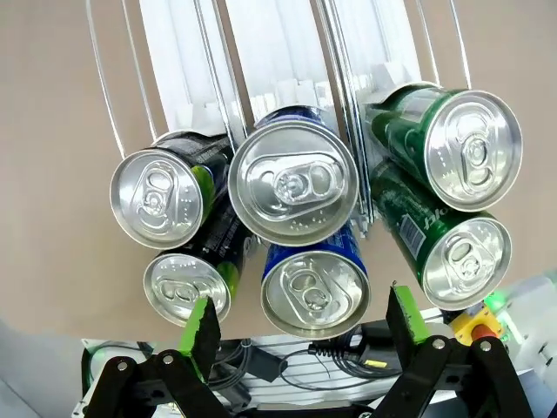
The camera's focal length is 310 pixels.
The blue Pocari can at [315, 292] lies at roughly 14 cm from the camera.
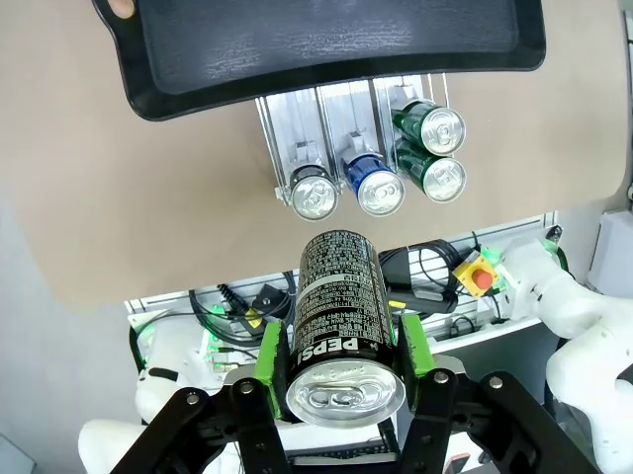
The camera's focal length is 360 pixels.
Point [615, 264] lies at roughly 152 cm from the camera.
